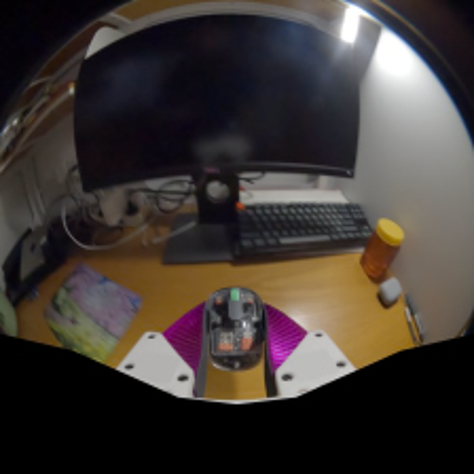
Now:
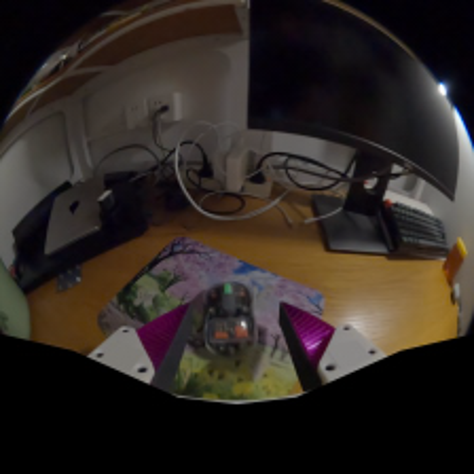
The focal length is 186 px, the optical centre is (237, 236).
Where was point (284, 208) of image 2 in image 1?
[146, 232]
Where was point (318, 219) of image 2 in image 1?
[168, 237]
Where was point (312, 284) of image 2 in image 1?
[138, 291]
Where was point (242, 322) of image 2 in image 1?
moved
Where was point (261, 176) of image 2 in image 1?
[134, 208]
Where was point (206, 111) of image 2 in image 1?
hidden
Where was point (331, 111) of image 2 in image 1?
[119, 160]
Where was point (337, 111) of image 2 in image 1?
[123, 158]
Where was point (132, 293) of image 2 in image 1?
[56, 298]
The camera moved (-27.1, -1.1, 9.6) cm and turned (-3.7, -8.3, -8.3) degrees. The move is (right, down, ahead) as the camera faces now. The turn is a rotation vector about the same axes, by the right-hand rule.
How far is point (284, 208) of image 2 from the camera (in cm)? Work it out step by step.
In image 1: (146, 232)
Lens distortion: too large to triangulate
Estimated depth ≈ 40.0 cm
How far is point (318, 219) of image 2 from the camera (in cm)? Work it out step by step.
In image 1: (168, 237)
Lens distortion: too large to triangulate
Estimated depth ≈ 36.2 cm
